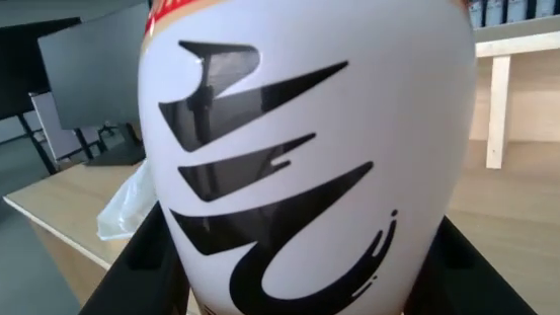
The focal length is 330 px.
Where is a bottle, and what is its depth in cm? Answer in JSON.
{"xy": [305, 96], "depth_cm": 5.3}
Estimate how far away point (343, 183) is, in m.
0.059
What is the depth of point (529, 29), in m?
0.400
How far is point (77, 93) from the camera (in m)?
1.136
